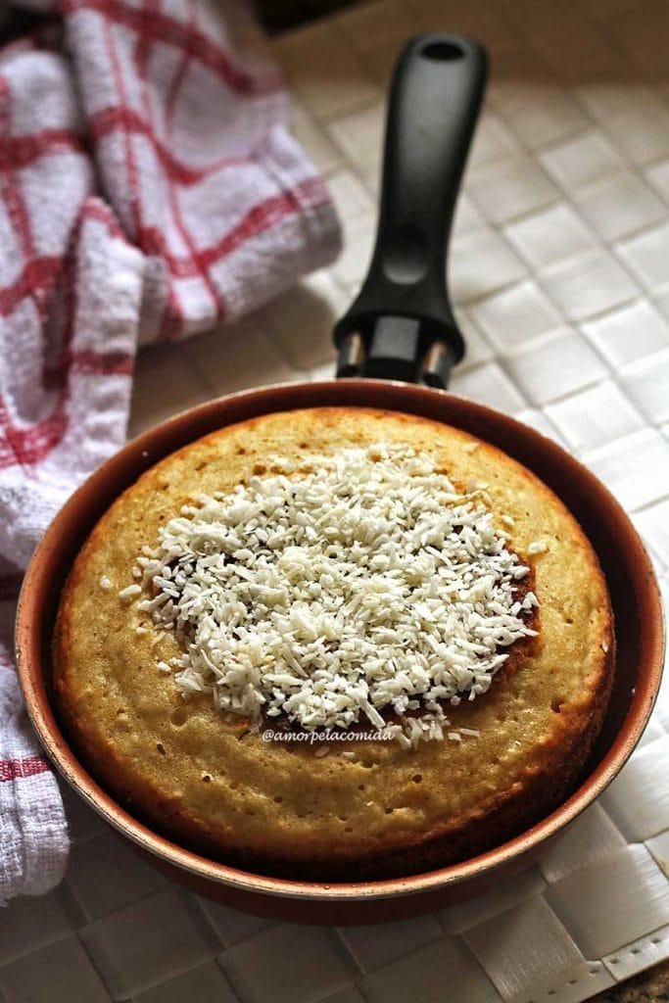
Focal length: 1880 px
1. Hey, how wide's the cake in pan seen at x=334, y=644 (centimetres)? Round it. Number only.
17
2. Which of the cake in pan seen at x=334, y=644 and the black pan handle seen at x=415, y=217 is at the front, depth-wise?
cake in pan
3. how far between the cake in pan seen at x=334, y=644 and the black pan handle seen at x=415, y=217
[centimetres] Round it. Number only.
19
